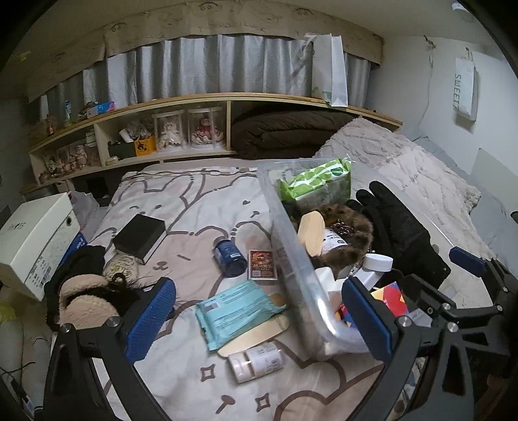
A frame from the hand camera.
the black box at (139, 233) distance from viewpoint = 414 millimeters
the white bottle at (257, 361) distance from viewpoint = 230 millimeters
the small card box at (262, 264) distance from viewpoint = 418 millimeters
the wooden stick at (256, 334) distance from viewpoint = 294 millimeters
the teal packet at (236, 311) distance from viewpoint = 301 millimeters
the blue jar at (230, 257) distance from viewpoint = 387 millimeters
